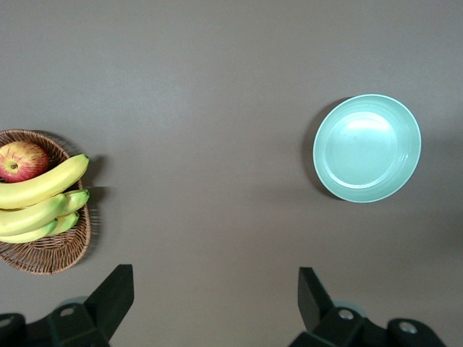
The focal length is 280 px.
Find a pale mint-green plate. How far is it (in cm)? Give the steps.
Location: (367, 144)
Edges: (313, 148), (420, 148)
Size in pixels = 420 - 313 = 107 px
Real size ≈ 19.5 cm
Distance = focal length * real size / size in pixels = 280 * 19.5 / 107 = 51.0 cm
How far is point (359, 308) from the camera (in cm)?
59.8
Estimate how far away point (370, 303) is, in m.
0.596
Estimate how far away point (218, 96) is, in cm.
51.1
